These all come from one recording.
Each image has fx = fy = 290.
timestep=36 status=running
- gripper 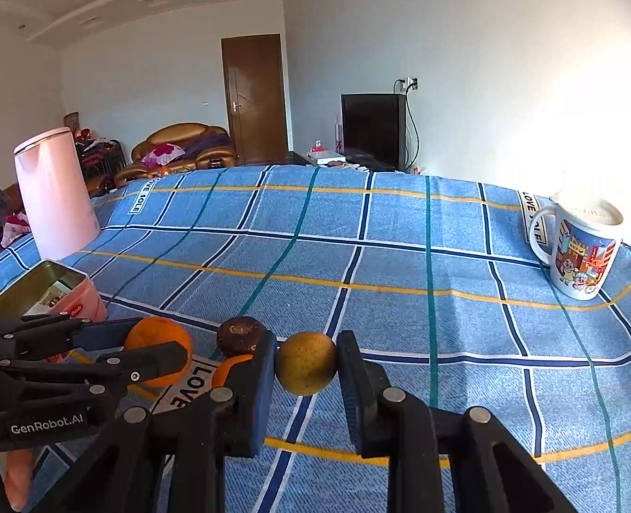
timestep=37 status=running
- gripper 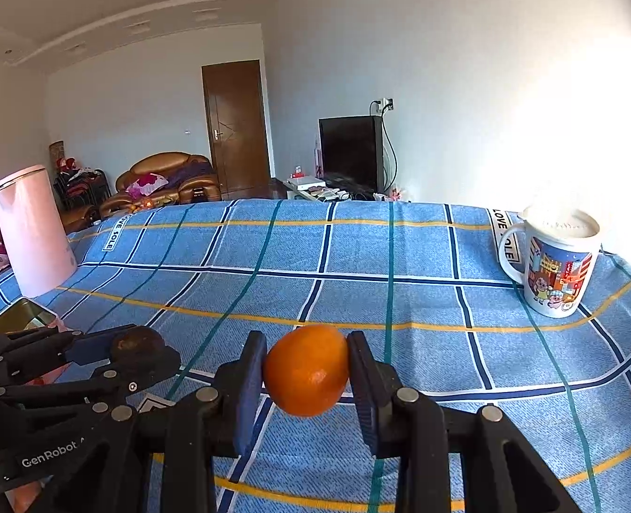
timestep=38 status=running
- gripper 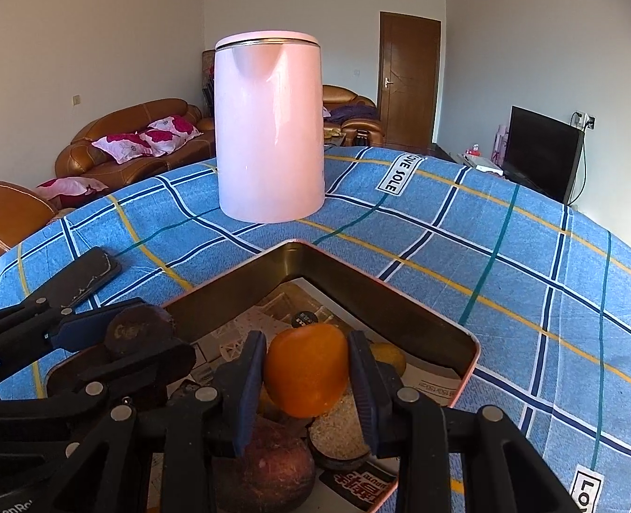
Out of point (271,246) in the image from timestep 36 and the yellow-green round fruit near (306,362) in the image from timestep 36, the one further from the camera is point (271,246) in the image from timestep 36.
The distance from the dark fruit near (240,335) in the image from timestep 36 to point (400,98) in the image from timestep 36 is 150.8 cm.
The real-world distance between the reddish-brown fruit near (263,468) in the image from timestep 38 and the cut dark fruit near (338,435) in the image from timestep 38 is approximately 3.8 cm.
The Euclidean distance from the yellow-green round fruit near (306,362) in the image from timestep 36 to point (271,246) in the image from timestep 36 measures 23.8 cm.
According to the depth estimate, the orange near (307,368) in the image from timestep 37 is 9.8 cm from the camera.
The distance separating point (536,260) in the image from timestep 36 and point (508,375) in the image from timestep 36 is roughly 19.7 cm.
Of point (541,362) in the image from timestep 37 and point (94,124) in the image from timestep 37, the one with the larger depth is point (94,124) in the image from timestep 37.
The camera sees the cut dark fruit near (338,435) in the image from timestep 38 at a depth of 10.7 cm.
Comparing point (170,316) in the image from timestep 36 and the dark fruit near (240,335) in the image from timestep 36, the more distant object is point (170,316) in the image from timestep 36.
